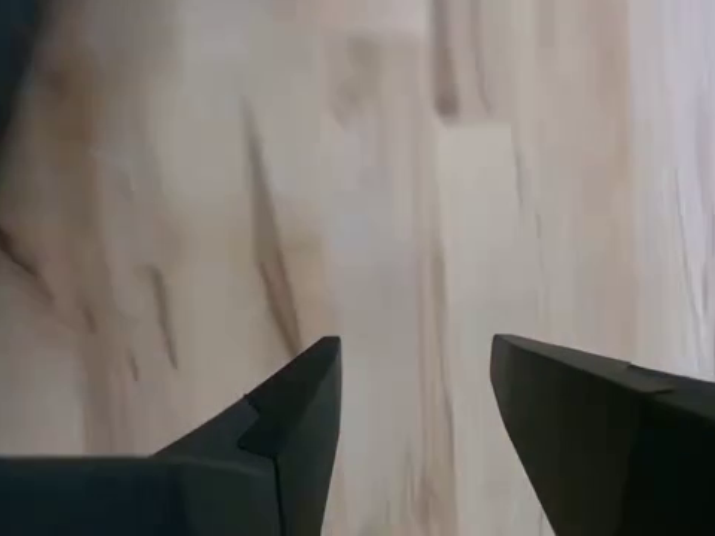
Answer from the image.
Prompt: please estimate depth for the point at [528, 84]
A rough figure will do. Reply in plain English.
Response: The distance from the camera to the point at [528, 84] is 8 in.

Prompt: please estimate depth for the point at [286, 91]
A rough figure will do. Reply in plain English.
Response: The distance from the camera to the point at [286, 91] is 7 in.

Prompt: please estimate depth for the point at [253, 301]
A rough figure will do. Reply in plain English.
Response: The distance from the camera to the point at [253, 301] is 7 in.

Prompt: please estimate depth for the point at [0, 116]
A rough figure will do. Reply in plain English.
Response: The distance from the camera to the point at [0, 116] is 6 in.

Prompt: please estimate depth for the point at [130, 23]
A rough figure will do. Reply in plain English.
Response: The distance from the camera to the point at [130, 23] is 6 in.

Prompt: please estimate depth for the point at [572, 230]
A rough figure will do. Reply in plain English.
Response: The distance from the camera to the point at [572, 230] is 8 in.

